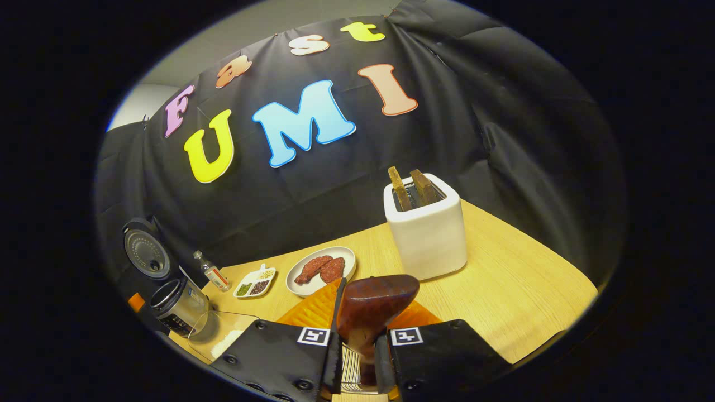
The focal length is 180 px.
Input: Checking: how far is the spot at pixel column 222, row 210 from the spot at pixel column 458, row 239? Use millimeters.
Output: 832 mm
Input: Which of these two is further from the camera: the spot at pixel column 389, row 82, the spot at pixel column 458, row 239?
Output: the spot at pixel column 389, row 82
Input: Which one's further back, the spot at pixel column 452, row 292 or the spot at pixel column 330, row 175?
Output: the spot at pixel column 330, row 175
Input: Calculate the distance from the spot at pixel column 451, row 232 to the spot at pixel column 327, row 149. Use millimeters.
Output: 529 mm
